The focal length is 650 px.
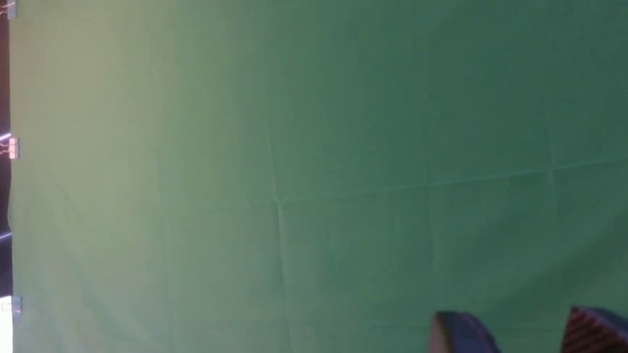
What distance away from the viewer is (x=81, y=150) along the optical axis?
995 mm

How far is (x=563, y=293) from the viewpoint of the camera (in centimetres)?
69.9

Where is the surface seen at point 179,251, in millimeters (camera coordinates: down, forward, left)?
(105, 905, 188)

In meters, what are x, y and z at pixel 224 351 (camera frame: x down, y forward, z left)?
(0.233, 0.864, 0.119)

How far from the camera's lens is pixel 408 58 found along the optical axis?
2.559 ft

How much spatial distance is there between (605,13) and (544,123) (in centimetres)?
12.5

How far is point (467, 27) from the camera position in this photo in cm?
75.4

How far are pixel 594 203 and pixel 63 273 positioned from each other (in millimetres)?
752

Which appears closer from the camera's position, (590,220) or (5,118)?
(590,220)

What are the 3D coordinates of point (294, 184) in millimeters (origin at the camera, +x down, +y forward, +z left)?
(10, 834, 25)

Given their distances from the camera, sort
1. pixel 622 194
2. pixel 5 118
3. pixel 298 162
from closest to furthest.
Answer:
1. pixel 622 194
2. pixel 298 162
3. pixel 5 118

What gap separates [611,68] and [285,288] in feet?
1.462

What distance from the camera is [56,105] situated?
102.4 cm

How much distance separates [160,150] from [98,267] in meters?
0.206

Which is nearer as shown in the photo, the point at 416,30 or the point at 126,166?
the point at 416,30

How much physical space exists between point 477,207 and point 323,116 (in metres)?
0.218

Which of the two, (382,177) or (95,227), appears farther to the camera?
(95,227)

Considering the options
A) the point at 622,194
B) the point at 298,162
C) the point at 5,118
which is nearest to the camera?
the point at 622,194

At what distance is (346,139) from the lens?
0.808m

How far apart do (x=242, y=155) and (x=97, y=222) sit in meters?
0.271

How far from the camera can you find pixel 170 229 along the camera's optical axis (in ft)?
2.995

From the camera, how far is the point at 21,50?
106.4cm

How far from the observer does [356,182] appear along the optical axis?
0.799 meters
